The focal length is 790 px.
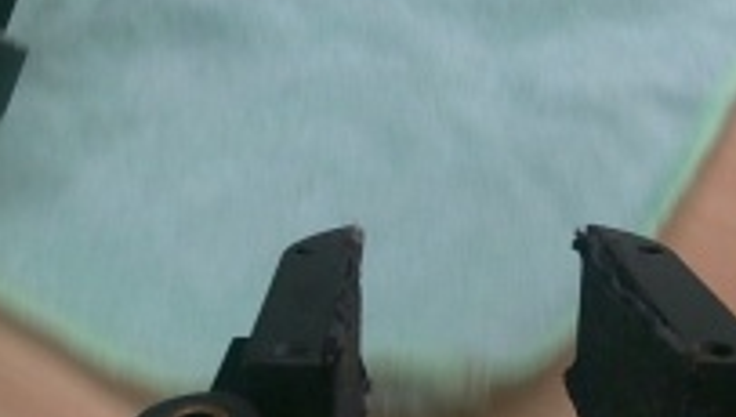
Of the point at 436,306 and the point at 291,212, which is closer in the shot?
the point at 436,306

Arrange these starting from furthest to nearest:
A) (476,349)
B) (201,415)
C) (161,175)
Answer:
1. (161,175)
2. (476,349)
3. (201,415)

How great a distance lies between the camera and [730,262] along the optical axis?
0.620 ft

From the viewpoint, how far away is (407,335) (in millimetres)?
184

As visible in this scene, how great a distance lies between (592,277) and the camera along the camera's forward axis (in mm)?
97

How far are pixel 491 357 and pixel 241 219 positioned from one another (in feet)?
0.256

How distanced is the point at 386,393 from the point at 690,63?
0.478 ft

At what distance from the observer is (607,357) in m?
0.092

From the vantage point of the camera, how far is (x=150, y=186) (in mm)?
225

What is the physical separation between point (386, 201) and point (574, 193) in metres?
0.050

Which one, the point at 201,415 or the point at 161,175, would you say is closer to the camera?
the point at 201,415

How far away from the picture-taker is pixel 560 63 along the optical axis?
0.246 metres

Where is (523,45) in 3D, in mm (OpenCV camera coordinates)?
(50, -52, 254)

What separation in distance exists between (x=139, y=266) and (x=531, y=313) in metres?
0.100

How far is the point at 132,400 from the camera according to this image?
17.9cm

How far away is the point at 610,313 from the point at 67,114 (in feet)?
0.670

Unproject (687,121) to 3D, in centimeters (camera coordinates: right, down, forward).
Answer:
(9.2, -2.5, 22.4)

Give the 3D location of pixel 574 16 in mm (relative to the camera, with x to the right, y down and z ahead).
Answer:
(69, -64, 263)

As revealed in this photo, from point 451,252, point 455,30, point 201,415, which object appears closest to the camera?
point 201,415

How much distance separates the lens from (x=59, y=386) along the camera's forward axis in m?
0.183

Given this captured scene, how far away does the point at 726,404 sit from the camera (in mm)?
72

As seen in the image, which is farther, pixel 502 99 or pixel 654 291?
pixel 502 99

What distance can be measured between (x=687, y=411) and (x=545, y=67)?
0.186 m
